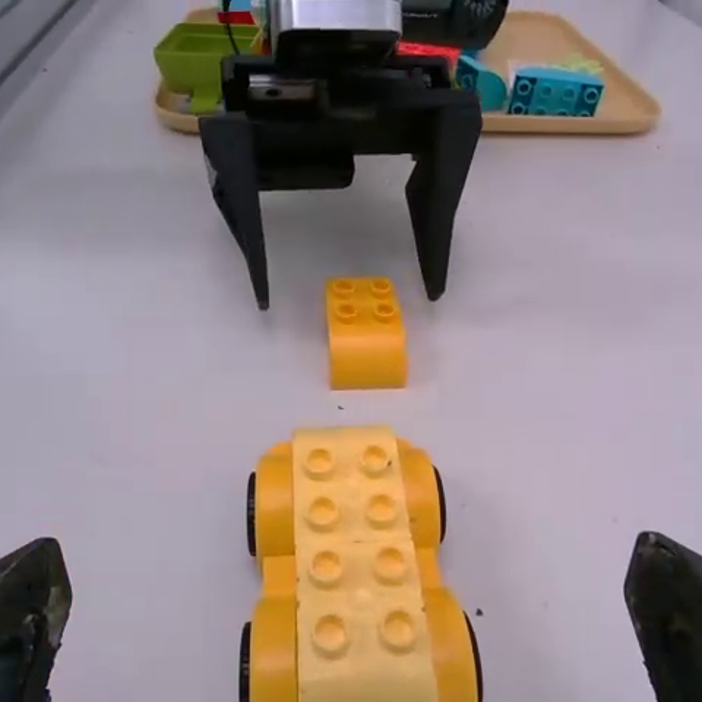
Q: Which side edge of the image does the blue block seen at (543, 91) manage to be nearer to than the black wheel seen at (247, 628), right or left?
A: right
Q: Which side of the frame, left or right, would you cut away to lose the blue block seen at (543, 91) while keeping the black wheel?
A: right
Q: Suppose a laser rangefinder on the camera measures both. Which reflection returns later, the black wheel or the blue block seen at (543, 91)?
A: the blue block
